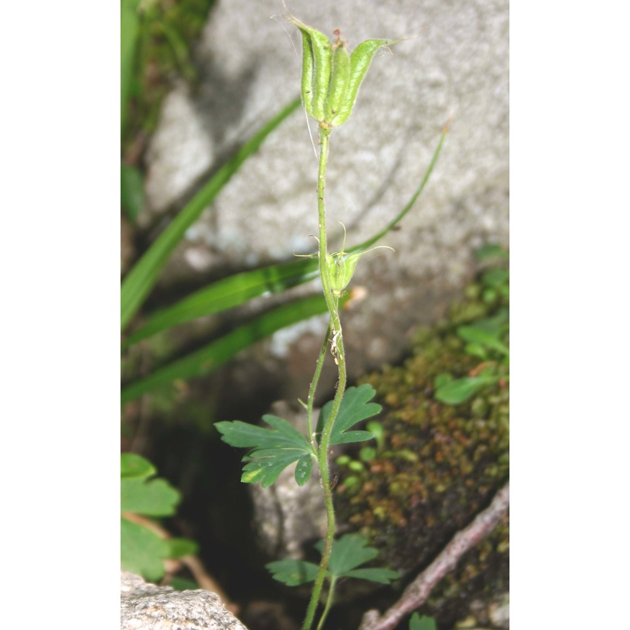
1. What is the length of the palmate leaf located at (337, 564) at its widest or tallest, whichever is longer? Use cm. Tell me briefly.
A ruler laid along the palmate leaf located at (337, 564) would read about 3 centimetres.
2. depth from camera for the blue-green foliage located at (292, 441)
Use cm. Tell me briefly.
The range from the camera to the blue-green foliage located at (292, 441) is 20 centimetres.
